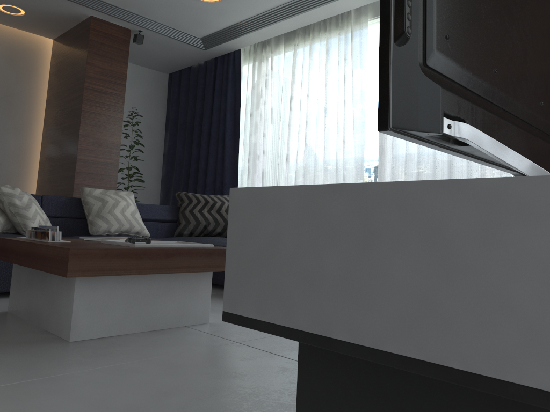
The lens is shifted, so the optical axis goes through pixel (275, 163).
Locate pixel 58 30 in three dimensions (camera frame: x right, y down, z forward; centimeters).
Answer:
(-246, -152, 539)

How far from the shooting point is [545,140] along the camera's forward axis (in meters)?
1.08

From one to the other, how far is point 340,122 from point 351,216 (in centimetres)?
411

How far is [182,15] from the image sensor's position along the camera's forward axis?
191 inches

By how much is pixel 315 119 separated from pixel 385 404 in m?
4.27

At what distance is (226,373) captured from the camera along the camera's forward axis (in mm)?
1436

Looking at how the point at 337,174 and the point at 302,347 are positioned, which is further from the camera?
the point at 337,174

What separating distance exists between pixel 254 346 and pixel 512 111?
1269mm

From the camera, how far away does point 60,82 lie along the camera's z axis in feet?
17.5

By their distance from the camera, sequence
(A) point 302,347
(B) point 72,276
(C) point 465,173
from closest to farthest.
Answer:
(A) point 302,347
(B) point 72,276
(C) point 465,173

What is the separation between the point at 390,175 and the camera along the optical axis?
413 centimetres

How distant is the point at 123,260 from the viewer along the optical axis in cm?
178

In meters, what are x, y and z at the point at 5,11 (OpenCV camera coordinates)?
(-2.81, -1.59, 4.95)

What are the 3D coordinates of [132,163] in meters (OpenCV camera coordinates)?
(-1.90, 0.00, 6.32)

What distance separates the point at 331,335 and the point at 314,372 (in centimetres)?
27

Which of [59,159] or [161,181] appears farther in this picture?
[161,181]

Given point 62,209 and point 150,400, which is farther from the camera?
point 62,209

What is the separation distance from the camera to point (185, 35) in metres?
5.37

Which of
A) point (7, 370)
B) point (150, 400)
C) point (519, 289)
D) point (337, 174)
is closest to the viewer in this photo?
point (519, 289)

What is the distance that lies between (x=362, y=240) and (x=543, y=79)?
0.81 meters

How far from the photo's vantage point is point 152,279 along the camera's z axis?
197 centimetres

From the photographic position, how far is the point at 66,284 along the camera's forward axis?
180cm

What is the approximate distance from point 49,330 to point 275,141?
362 centimetres
